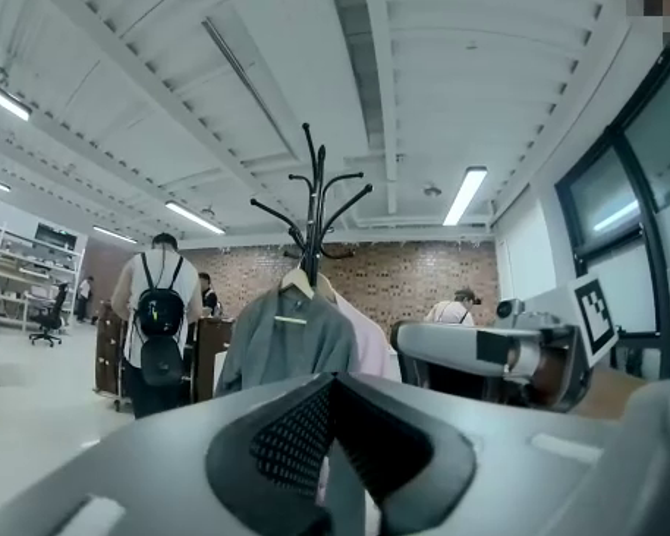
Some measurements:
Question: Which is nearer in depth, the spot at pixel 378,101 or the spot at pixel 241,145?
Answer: The spot at pixel 378,101

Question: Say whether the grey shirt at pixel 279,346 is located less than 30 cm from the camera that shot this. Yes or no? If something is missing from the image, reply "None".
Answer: No

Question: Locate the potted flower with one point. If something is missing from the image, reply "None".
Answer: None

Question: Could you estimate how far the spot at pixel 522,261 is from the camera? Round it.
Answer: About 235 cm

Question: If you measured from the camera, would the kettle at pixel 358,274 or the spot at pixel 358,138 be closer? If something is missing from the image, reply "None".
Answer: None

